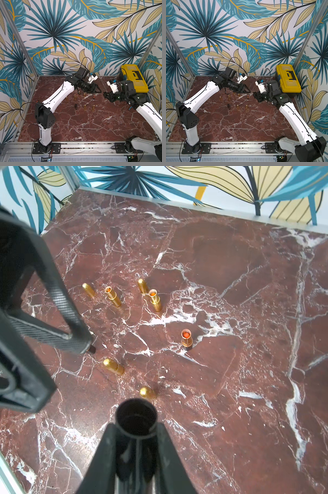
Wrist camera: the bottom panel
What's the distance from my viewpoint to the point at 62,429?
34.6 cm.

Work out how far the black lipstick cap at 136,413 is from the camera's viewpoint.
9.1 cm.

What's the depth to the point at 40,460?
33.1 cm.

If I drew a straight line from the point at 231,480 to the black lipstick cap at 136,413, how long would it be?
28.8 cm.

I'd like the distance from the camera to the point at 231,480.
29.6 cm.

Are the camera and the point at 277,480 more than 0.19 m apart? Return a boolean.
True

